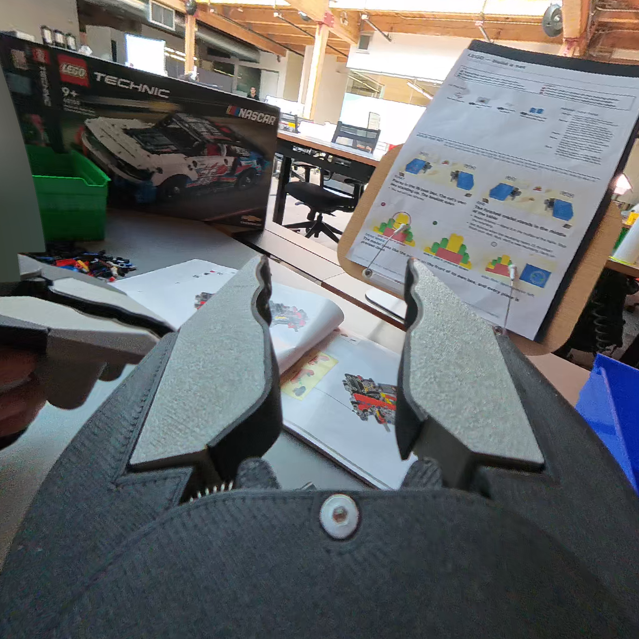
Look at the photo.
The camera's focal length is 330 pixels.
does the dark set box at pixel x=160, y=146 exceed 100 cm in distance from the camera -> No
Tell me the distance from the camera to the wooden stand at pixel x=581, y=277. -> 39.2 cm from the camera.
Tell me whether the green bin at pixel x=67, y=193 is closer to the camera than the open booklet at pixel x=353, y=399. -> No
Report the point-to-point distance between the green bin at pixel x=67, y=193 and the wooden stand at pixel x=581, y=277. -> Estimated: 71.5 cm.
Along the viewing direction, how far away is pixel x=47, y=447? -> 26.0 cm or so.
From the camera, how far is pixel x=80, y=89? -> It's roughly 56.3 cm from the lens.
